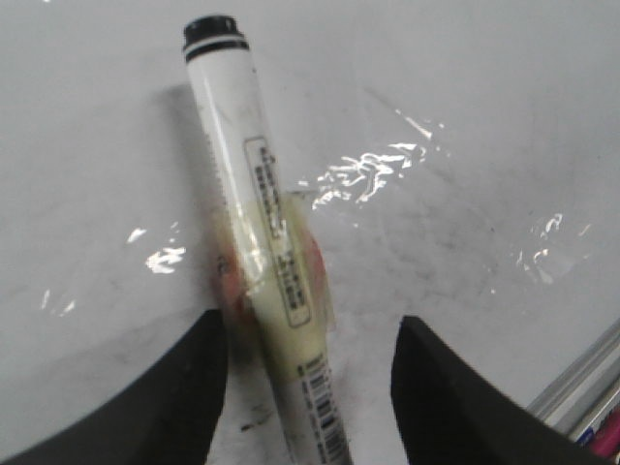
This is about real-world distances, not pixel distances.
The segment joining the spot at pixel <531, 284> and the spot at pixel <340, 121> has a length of 0.115 m.
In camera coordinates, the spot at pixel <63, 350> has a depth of 0.112 m.
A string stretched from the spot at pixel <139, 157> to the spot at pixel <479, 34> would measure 0.148 m.
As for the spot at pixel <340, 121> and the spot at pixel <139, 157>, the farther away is the spot at pixel <340, 121>.
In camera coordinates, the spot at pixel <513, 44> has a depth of 0.211 m.
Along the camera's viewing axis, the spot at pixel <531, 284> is 0.207 m out.
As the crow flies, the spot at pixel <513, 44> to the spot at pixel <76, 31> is 0.176 m.
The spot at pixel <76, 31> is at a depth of 0.118 m.
